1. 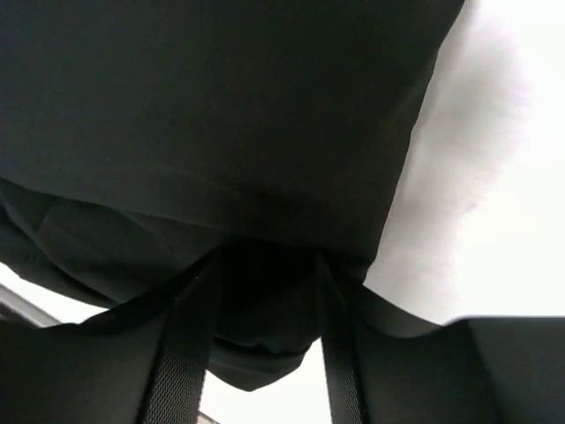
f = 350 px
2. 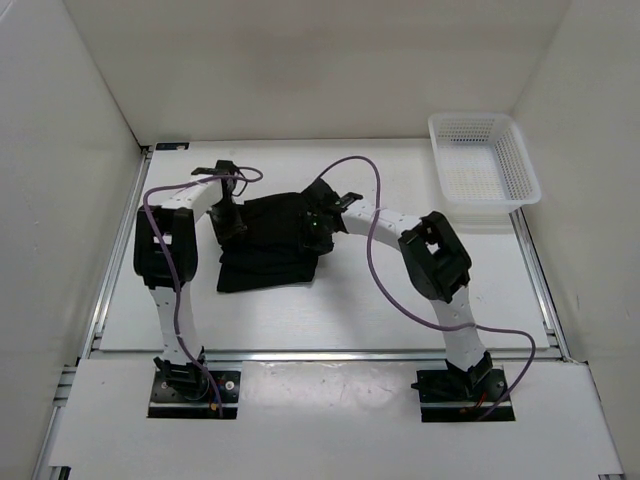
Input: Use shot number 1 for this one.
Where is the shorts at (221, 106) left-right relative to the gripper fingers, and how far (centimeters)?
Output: left 1.4 cm
